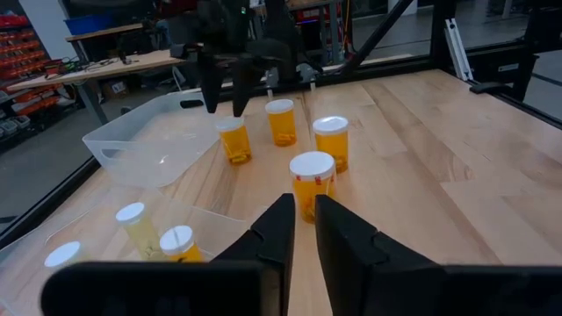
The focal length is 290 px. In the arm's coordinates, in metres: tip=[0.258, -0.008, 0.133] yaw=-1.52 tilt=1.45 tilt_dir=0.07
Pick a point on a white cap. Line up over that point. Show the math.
White cap: pixel (330, 125)
Going straight down, the gripper lands: below the image
Error right in the image ~ 0.038 m
Error up in the image ~ 0.251 m
Image right, in the arm's axes = (cos(yaw), sin(yaw)) = (cos(-1.52), sin(-1.52)) = (0.051, -0.999)
Image up, in the arm's axes = (-sin(yaw), cos(yaw)) = (0.999, 0.051)
Move = error right * image right + error up * image up = 0.038 * (0.051, -0.999) + 0.251 * (0.999, 0.051) = (0.253, -0.025) m
New position = tip + move = (0.258, -0.008) + (0.253, -0.025) = (0.511, -0.033) m
Length of the move = sqrt(0.253**2 + (-0.025)**2) = 0.254 m
Already lined up (within 0.02 m)? 0.254 >= 0.02, so no
